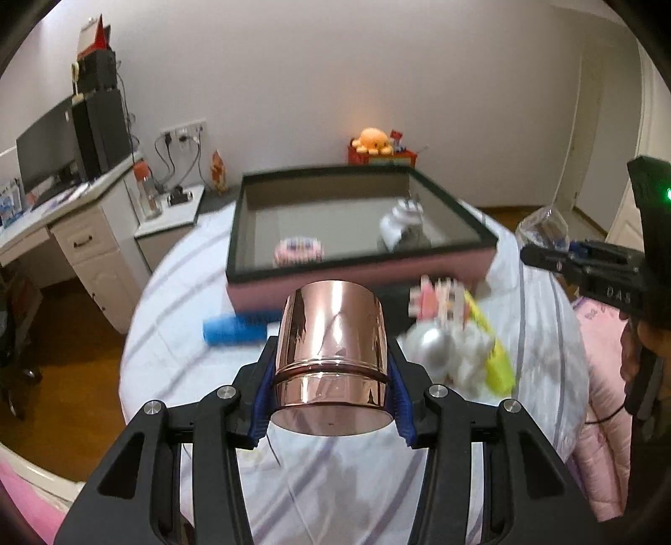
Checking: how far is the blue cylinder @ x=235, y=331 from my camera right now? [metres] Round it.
0.20 metres

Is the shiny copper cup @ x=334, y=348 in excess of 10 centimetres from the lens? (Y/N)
N

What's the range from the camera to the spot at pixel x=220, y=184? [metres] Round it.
1.13 metres

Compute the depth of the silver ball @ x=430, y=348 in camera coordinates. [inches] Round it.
7 inches

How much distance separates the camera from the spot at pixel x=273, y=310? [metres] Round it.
0.22 metres

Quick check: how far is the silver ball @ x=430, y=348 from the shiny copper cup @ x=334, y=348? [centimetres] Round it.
12 centimetres

